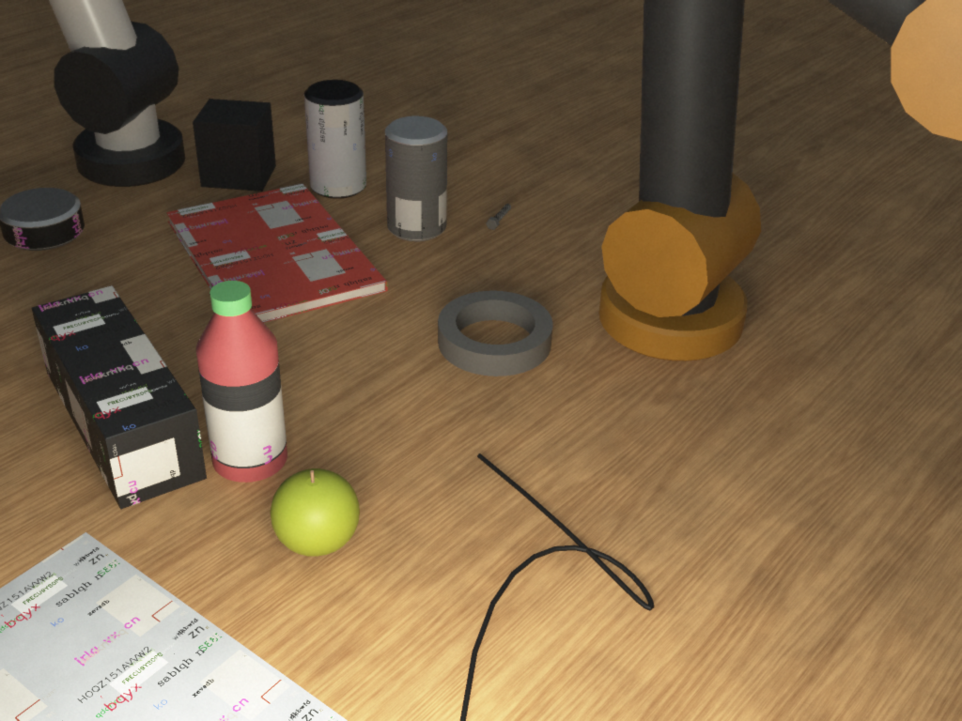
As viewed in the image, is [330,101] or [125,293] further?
[330,101]

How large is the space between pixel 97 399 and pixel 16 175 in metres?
0.578

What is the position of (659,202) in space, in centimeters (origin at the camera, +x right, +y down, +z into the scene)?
(16.2, -14.3, 104.6)

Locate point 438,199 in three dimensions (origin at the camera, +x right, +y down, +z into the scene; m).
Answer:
(-0.046, -0.174, 1.247)

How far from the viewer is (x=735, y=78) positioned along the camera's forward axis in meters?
0.990

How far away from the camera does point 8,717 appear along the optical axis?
758 mm

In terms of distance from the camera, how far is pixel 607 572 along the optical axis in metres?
0.874

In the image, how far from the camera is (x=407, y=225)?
1.255 meters

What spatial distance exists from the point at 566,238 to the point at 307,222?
0.941 ft

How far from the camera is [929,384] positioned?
1.083 m

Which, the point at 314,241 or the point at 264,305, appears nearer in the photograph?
the point at 264,305

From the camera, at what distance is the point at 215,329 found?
0.880 meters

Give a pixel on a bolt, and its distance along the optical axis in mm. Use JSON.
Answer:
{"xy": [498, 217], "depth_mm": 1300}

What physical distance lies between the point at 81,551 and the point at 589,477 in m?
0.406

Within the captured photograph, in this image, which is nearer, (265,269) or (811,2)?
(265,269)

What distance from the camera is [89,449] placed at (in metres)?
0.966

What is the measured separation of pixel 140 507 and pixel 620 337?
1.541ft

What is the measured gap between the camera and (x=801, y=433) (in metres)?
1.019
